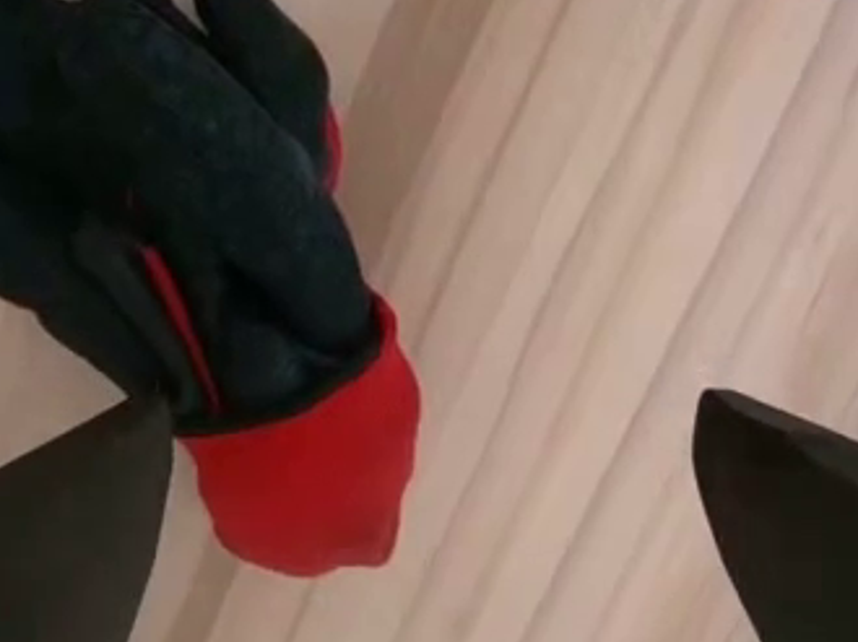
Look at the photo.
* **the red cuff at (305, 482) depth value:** 0.200 metres
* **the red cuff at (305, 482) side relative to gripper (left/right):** Left
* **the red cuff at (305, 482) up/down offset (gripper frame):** Down: 0.059 metres
